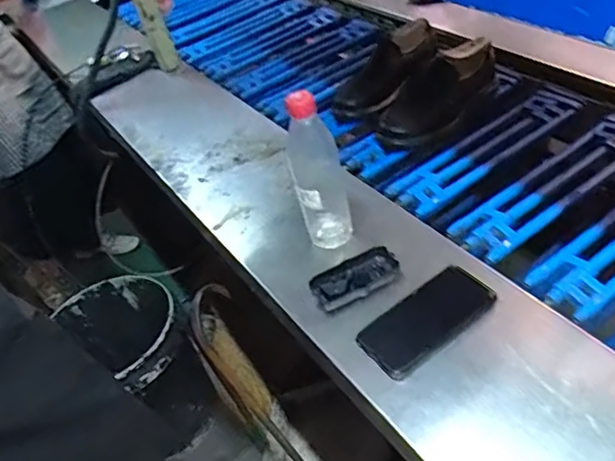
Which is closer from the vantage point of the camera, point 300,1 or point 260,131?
point 260,131

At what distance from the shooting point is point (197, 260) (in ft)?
5.059

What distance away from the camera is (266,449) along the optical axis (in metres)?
1.337

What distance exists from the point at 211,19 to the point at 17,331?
109.6 centimetres

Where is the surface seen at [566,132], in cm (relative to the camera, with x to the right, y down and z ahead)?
(43.9, -16.7, 93.1)

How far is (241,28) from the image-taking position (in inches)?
60.60

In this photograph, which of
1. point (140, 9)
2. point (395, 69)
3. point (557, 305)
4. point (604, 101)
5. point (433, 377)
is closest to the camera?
point (433, 377)

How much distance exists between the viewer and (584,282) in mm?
695

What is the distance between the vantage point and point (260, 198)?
91.2cm

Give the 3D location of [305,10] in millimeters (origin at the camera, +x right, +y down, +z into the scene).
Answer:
(-6, -615, 1588)

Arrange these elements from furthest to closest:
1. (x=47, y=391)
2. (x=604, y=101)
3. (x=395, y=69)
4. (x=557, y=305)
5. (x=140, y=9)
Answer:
1. (x=140, y=9)
2. (x=395, y=69)
3. (x=604, y=101)
4. (x=47, y=391)
5. (x=557, y=305)

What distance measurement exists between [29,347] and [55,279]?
3.973 feet

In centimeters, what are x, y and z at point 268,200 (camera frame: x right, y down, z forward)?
(-6.1, -4.9, 91.1)

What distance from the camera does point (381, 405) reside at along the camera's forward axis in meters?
0.583

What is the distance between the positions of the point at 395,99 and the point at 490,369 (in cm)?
65.9

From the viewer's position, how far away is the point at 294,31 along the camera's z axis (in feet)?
4.903

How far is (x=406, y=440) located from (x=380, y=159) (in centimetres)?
54.0

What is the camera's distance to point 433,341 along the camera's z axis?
0.633 m

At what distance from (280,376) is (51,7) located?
1.574 metres

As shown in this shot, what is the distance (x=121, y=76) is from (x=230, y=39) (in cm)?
29.6

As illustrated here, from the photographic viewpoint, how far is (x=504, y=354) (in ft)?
1.986

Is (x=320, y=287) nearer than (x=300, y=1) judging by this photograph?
Yes

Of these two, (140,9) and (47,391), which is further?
(140,9)
